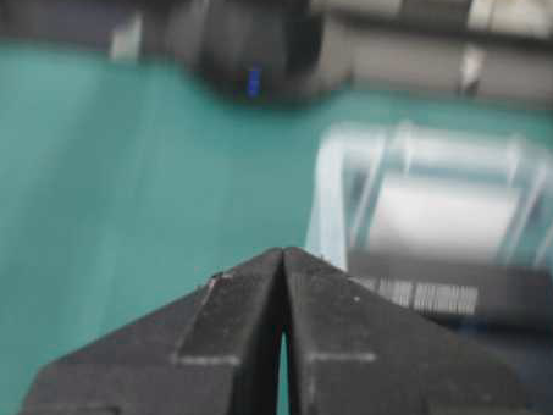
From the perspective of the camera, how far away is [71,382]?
8.4cm

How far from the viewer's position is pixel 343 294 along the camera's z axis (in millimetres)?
117

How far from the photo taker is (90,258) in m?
0.550

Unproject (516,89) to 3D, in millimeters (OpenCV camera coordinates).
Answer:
(230, -112, 759)

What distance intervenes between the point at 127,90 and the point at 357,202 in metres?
0.261

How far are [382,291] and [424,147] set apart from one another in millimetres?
93

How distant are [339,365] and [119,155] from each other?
0.561 metres

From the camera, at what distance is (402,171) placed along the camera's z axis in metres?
0.516

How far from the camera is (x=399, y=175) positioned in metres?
0.520

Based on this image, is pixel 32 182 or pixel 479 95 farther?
pixel 479 95

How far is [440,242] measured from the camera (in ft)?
1.827

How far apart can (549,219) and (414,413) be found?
0.480 metres

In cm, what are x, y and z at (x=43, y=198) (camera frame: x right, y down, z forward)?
(-17.1, -0.7, 58.7)

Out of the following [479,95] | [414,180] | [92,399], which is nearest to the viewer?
[92,399]

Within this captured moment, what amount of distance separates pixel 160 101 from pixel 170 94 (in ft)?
0.046

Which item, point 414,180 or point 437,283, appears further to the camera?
point 414,180

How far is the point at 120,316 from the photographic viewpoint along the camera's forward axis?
0.518m

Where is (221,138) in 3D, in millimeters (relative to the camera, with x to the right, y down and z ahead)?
(-45, -57, 661)

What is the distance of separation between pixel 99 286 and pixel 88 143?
150 mm

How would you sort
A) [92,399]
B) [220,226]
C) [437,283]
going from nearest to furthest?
[92,399]
[437,283]
[220,226]

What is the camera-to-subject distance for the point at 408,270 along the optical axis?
471 millimetres

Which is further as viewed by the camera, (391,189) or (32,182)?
(32,182)

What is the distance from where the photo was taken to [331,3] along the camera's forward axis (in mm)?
811
